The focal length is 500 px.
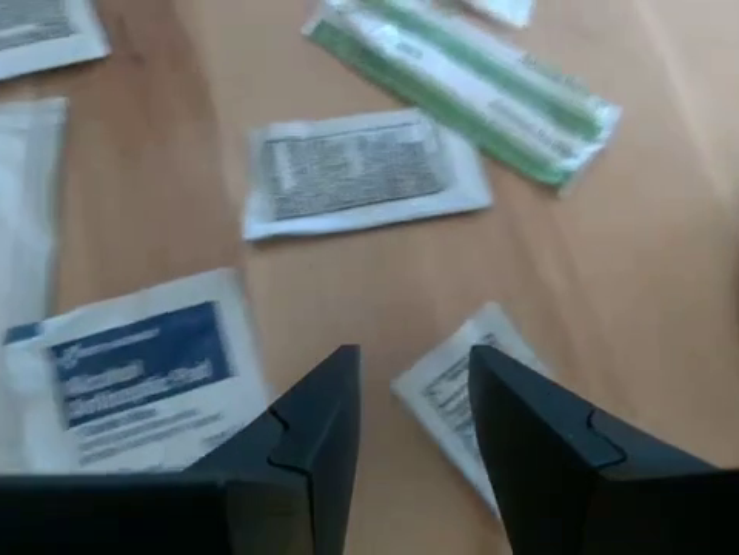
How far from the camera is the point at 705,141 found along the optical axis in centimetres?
14.8

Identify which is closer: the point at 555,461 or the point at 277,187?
the point at 555,461

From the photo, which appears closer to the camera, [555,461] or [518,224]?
[555,461]

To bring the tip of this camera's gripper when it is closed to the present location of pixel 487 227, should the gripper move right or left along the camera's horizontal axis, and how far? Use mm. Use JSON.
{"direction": "right", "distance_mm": 20}

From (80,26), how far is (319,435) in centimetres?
13.1

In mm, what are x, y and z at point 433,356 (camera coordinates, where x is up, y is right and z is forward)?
(-19, 16, 122)

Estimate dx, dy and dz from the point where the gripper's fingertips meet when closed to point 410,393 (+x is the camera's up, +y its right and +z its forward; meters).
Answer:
(-0.010, -0.002, 0.011)

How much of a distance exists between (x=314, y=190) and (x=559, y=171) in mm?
68

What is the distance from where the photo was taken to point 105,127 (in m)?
0.127

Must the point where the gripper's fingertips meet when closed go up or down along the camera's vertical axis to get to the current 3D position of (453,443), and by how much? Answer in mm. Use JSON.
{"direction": "down", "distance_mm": 21}

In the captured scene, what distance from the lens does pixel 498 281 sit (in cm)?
12.9

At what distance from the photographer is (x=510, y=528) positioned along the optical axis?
3.28 inches

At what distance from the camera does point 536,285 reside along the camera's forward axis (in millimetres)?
130

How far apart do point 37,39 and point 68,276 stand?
0.066 meters

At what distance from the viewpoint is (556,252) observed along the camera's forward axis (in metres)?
0.133

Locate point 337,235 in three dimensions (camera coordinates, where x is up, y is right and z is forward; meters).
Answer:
(0.011, -0.008, 0.127)

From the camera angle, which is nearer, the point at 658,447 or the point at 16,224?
the point at 658,447

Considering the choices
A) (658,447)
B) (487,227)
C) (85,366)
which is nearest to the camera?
(658,447)

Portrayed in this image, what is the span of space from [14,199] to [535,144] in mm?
135

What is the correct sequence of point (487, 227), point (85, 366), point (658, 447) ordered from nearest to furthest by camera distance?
point (658, 447), point (85, 366), point (487, 227)

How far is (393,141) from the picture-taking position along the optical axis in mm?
135

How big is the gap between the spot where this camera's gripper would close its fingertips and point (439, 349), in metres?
0.015

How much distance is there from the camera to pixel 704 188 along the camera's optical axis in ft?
0.471

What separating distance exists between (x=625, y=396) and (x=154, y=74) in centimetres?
14.9

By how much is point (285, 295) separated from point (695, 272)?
112mm

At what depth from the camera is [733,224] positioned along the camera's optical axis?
0.142 m

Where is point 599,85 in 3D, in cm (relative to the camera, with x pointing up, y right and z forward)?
(5.8, 6.9, 14.8)
